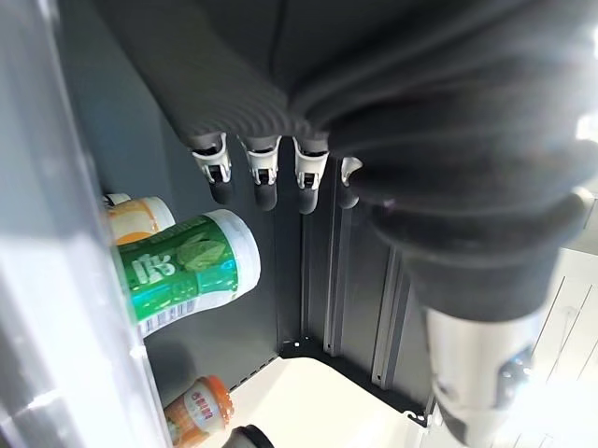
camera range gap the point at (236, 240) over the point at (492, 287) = 92 mm
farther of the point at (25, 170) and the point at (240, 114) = the point at (240, 114)
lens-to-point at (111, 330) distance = 72 mm
